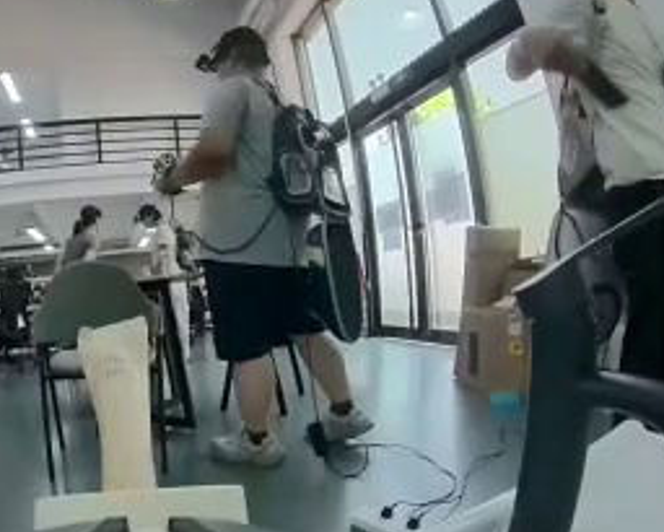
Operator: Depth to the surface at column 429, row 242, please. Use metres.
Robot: 4.38 m.
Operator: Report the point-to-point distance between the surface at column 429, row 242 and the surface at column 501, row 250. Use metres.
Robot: Close to 1.60 m.
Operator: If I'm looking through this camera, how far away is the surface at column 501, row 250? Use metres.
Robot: 2.79 m.
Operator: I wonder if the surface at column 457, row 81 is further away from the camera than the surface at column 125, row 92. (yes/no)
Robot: no
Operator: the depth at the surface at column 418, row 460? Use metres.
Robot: Around 1.54 m.
